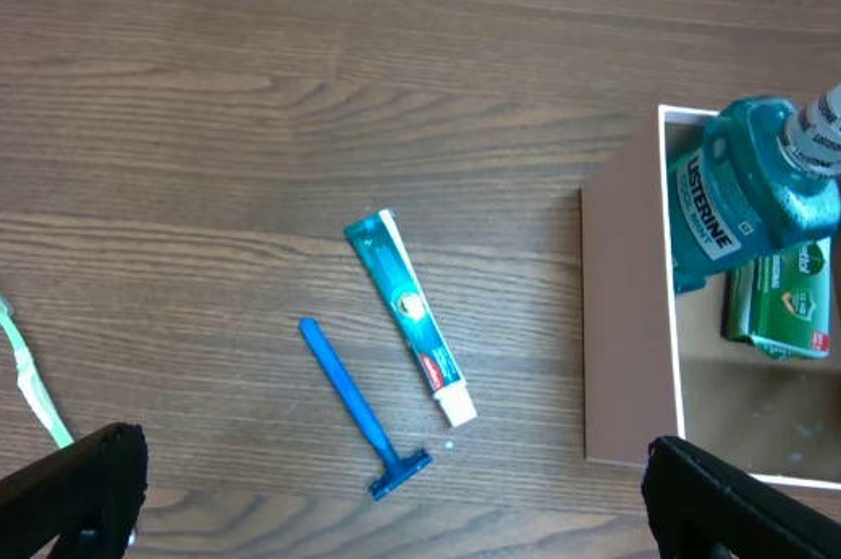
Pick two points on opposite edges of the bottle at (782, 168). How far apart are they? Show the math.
True size ≈ 7.0 cm
Edge pixels: (754, 97), (811, 239)
Size in the image = √((811 - 754)² + (239 - 97)²) = 153 px
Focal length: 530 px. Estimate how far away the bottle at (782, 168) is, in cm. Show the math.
Distance from the camera = focal length · true size / size in the image = 530 · 7.0 / 153 = 24.2 cm
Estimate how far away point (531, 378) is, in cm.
33.0
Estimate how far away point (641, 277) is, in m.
0.272
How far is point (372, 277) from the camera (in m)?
0.334
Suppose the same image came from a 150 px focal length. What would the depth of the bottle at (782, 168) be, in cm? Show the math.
Distance from the camera = focal length · true size / size in the image = 150 · 7.0 / 153 = 6.9 cm
